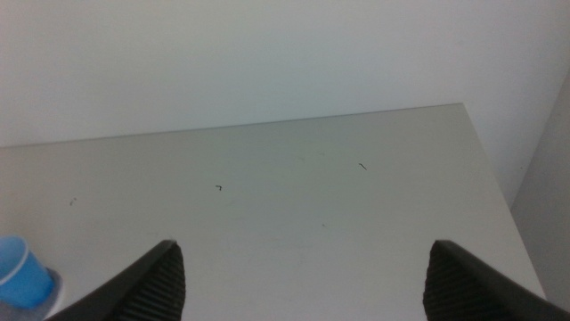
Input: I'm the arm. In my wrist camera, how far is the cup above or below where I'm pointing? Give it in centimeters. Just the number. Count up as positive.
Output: -20.8
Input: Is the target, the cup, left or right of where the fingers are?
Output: left
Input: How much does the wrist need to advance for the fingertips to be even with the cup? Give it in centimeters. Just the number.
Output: 26.7
